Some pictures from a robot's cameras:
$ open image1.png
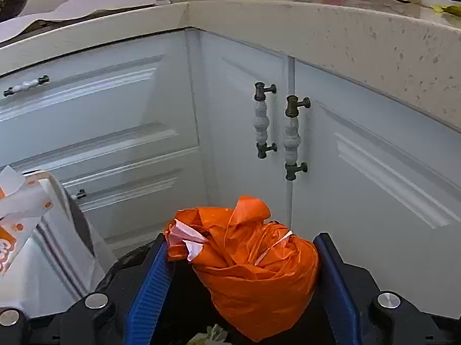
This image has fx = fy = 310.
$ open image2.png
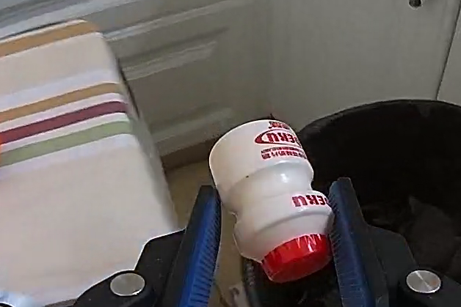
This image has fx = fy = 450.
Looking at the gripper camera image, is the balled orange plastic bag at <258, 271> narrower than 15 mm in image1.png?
No.
